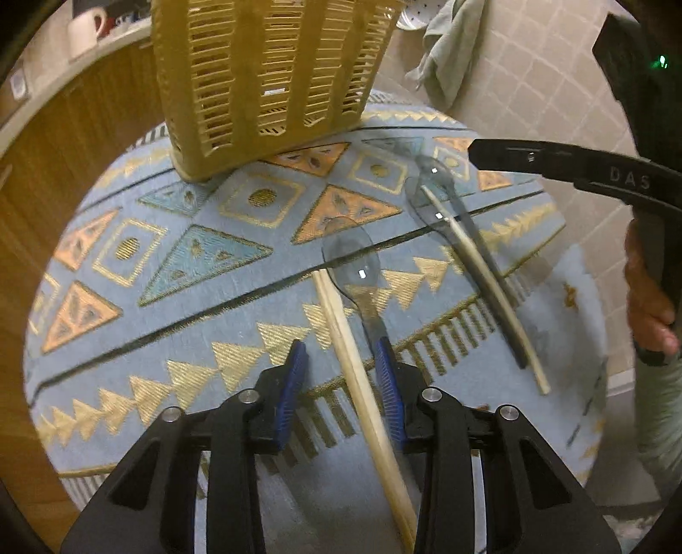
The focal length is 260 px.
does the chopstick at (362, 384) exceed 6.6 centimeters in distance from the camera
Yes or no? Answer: yes
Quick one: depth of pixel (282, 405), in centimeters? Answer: ~7.9 centimeters
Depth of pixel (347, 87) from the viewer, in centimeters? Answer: ~18.1 centimeters
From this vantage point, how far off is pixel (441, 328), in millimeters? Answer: ~156 millimeters
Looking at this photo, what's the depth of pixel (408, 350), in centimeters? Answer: ~14.5 centimeters
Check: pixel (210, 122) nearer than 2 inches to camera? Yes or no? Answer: no
